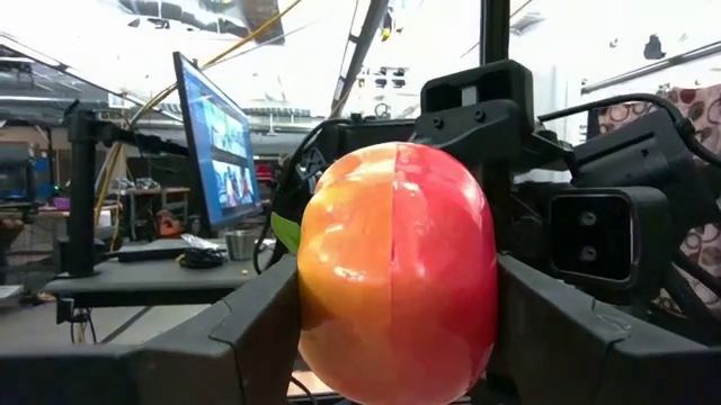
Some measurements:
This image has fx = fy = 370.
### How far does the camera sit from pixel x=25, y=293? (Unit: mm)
3329 millimeters

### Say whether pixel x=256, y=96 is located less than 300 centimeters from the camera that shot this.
no

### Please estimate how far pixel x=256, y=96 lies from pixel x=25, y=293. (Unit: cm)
307.8 centimeters

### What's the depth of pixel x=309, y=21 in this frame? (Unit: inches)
159.5 inches

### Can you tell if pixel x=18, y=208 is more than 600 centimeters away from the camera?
no

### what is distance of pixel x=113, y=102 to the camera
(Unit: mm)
4455 millimeters

